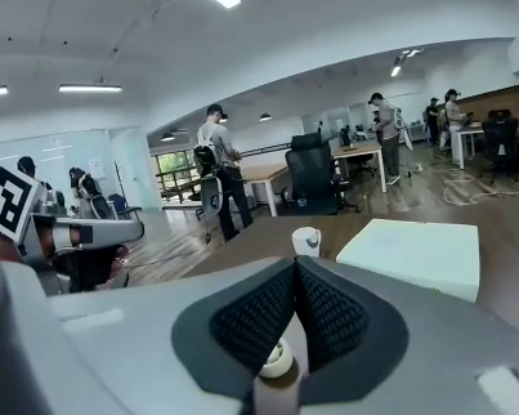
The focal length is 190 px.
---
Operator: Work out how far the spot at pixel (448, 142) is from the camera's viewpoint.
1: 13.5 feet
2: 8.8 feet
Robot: 2
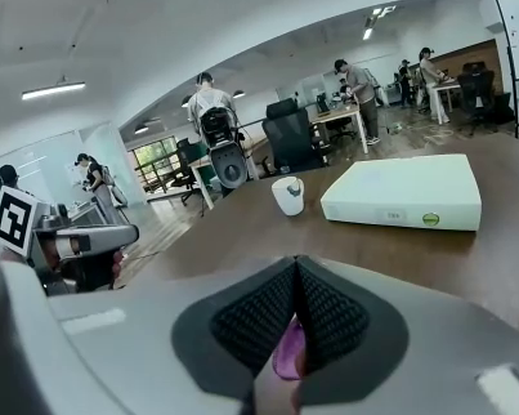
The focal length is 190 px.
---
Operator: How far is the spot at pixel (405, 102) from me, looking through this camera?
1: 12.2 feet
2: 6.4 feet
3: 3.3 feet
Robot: 1
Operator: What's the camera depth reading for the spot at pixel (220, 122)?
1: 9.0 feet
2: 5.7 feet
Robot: 2
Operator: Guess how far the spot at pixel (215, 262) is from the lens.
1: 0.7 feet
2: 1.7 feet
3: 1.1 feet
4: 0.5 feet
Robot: 2
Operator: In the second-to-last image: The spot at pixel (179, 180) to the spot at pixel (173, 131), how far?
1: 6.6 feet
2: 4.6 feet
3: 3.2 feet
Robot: 2
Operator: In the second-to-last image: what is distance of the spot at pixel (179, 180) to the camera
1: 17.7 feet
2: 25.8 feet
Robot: 1
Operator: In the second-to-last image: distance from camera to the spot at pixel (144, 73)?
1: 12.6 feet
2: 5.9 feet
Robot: 1
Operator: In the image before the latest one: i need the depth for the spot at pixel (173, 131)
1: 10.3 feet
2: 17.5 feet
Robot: 2
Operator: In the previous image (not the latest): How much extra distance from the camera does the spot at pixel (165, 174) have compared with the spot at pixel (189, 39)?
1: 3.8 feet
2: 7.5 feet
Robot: 2
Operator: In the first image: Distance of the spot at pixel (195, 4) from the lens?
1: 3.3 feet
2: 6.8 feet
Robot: 2
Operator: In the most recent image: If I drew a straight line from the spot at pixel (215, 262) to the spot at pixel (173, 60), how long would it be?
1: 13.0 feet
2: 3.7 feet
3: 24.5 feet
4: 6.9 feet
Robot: 1
